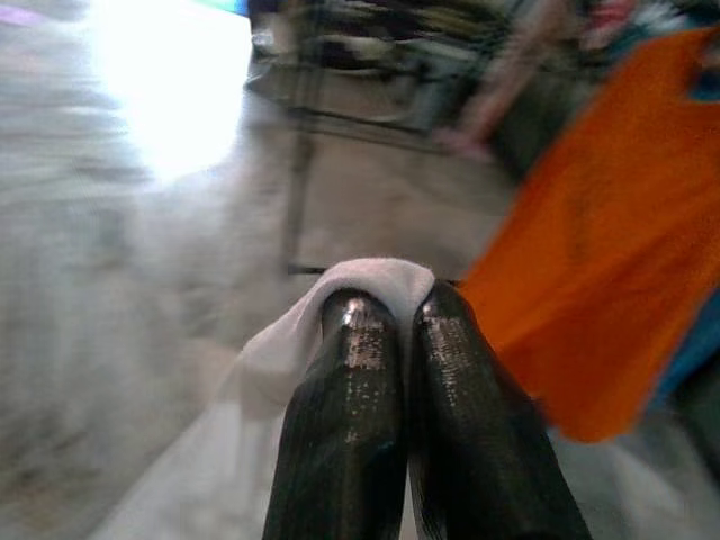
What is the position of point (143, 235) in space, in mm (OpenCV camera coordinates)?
(-497, -85, 1025)

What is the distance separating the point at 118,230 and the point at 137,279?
152 mm

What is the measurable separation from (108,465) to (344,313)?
2.789ft

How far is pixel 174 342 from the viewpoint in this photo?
34.72 inches

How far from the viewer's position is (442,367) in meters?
0.067

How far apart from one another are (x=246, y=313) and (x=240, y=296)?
0.047 m

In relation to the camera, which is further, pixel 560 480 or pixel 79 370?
pixel 79 370

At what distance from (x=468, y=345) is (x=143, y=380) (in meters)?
0.889

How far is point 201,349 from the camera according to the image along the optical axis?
88.8cm

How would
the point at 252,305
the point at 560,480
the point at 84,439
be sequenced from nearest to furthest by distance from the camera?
1. the point at 560,480
2. the point at 84,439
3. the point at 252,305

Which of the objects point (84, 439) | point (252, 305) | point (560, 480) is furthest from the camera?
point (252, 305)

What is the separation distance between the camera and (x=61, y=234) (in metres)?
0.963

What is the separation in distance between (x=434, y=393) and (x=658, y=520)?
1158mm

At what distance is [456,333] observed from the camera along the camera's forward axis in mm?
72

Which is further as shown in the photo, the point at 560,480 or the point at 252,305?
the point at 252,305

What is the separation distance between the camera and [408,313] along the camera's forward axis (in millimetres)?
81

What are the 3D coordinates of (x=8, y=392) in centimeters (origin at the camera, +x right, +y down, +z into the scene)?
(-61.1, 20.3, 78.2)

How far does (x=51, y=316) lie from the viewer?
854 mm

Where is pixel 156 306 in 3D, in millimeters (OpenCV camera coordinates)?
(-417, 67, 918)

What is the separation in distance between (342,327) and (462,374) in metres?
0.022

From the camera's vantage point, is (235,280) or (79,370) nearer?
(79,370)

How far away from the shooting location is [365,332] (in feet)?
0.245

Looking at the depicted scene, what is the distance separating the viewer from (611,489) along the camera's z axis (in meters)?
0.948
